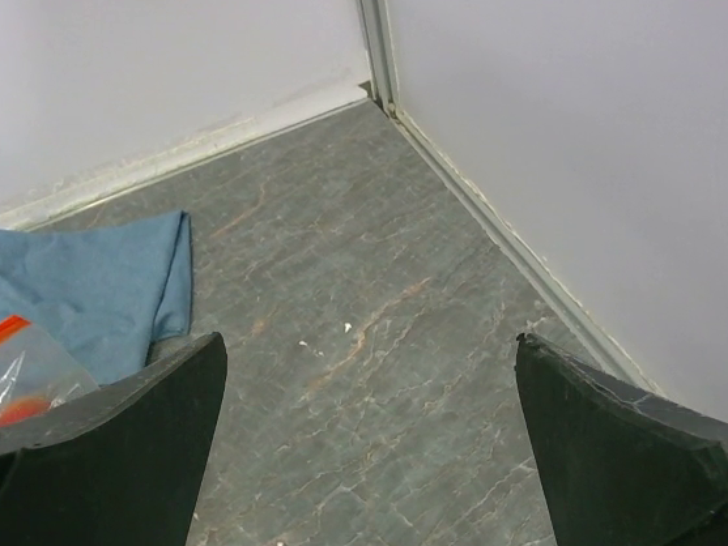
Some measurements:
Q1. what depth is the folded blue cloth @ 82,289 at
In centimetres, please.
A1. about 60.3 cm

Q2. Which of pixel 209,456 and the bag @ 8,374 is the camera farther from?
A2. pixel 209,456

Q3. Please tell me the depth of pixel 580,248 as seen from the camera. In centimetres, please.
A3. about 45.9 cm

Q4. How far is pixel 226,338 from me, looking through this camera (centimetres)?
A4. about 53.2 cm

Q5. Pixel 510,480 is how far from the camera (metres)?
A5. about 0.388 m

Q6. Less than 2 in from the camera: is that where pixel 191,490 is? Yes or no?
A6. no

